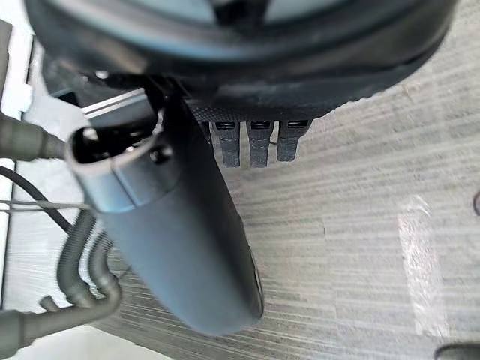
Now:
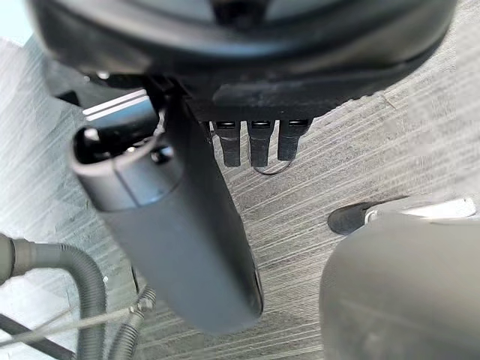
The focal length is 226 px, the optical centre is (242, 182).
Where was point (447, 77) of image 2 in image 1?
[475, 77]
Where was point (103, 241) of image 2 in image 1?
hidden
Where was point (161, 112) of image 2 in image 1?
on the gripper
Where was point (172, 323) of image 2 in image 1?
hidden
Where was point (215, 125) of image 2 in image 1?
on the gripper
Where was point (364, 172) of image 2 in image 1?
[358, 159]
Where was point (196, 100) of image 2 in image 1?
on the gripper
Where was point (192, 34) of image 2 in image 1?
on the gripper
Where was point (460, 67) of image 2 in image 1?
out of view
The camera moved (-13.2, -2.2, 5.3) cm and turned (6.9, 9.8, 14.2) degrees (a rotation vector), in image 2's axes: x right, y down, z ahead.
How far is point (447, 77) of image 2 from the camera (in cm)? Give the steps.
Match in image 1: (475, 77)
Lens distortion: too large to triangulate
Depth ≈ 53.1 cm
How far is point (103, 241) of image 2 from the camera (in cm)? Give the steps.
Match in image 1: hidden, so can't triangulate
Depth ≈ 103.5 cm
